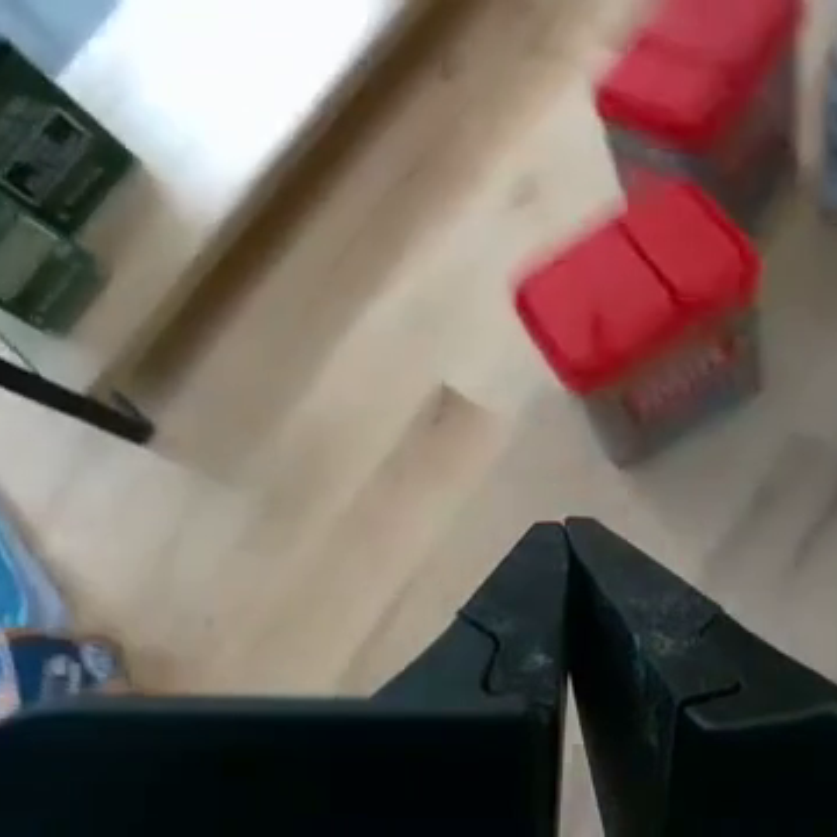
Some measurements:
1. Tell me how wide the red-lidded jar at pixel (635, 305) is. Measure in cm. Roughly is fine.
Roughly 6 cm
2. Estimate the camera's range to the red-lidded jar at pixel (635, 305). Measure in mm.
Roughly 214 mm
